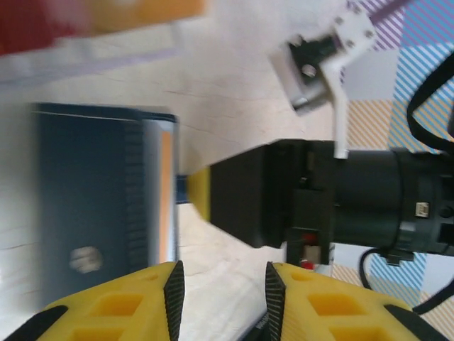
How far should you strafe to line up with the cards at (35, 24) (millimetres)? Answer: Maybe 49mm to the left.
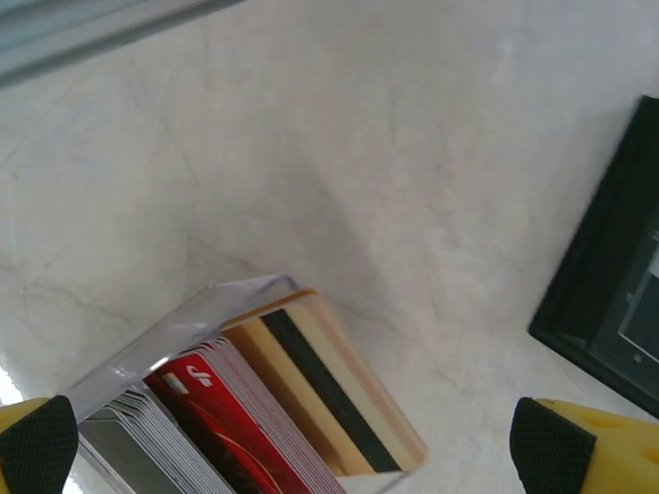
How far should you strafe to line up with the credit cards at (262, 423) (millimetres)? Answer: Maybe 11mm to the left.
